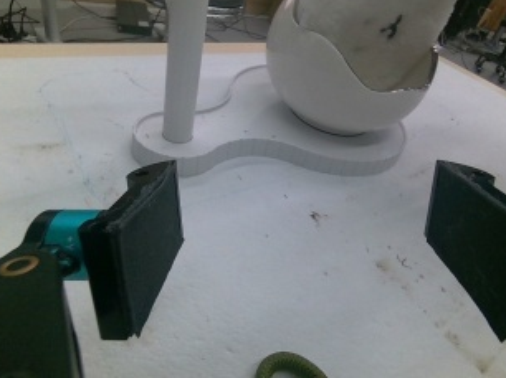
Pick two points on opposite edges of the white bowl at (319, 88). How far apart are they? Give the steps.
Real size ≈ 12.0 cm
Edges: (269, 40), (415, 106)
Size in the image = sqrt((415 - 269)^2 + (106 - 40)^2) = 160 px
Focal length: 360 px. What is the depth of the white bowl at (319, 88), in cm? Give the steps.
Depth = focal length * real size / size in the image = 360 * 12.0 / 160 = 27.0 cm
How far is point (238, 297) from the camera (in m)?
0.17
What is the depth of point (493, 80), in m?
3.05
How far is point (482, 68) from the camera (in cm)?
321.6
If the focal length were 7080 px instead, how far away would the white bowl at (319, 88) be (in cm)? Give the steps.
Depth = focal length * real size / size in the image = 7080 * 12.0 / 160 = 531.0 cm
